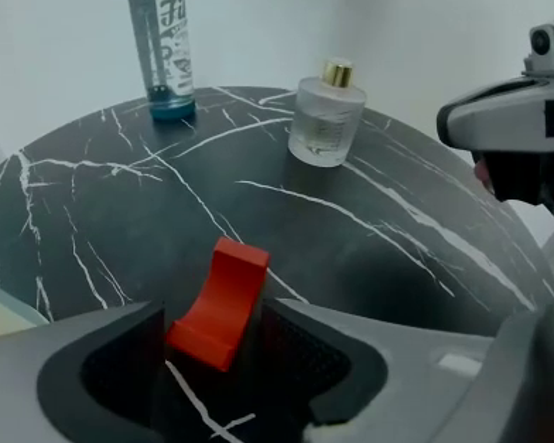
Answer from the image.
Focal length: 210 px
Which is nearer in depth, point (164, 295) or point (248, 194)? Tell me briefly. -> Point (164, 295), by the look of it.
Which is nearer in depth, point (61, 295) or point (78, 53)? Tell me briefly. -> Point (61, 295), by the look of it.
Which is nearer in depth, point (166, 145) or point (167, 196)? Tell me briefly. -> Point (167, 196), by the look of it.
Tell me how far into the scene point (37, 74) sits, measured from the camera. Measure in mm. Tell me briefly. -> Depth: 280 millimeters.
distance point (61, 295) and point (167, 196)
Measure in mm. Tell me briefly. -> Estimated: 114 millimeters.
